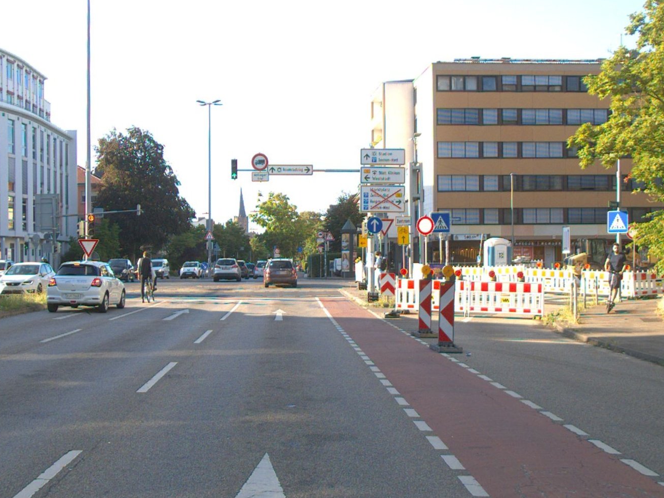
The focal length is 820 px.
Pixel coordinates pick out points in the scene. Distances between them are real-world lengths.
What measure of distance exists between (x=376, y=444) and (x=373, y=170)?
2883 cm

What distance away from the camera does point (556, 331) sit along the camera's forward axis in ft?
65.3

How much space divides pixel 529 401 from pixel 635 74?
55.8 feet

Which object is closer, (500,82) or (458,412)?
(458,412)

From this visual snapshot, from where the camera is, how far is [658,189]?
71.0ft

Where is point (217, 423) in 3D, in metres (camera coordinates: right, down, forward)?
(-1.11, 1.62, 7.88)

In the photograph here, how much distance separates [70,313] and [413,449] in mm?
18737

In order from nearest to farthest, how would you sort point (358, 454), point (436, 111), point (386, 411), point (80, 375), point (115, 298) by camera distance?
point (358, 454), point (386, 411), point (80, 375), point (115, 298), point (436, 111)

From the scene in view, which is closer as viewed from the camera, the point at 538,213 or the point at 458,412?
the point at 458,412

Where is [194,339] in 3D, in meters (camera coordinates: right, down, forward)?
(-2.75, 1.72, 16.28)

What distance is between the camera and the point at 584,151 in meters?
26.0

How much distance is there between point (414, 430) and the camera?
761 centimetres

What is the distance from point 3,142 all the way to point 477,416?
7798 centimetres

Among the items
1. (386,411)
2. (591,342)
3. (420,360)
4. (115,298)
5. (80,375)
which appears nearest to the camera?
(386,411)

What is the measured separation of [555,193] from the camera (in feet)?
243

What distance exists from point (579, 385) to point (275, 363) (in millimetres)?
4418

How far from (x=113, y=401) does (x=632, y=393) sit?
629 centimetres

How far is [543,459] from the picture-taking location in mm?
6620

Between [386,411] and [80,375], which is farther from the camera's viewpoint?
[80,375]

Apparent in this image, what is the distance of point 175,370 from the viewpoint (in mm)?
11482

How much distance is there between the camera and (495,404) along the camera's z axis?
9.22m

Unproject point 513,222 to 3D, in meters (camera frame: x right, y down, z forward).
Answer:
(16.21, -2.23, 73.89)

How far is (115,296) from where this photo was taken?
2540 centimetres
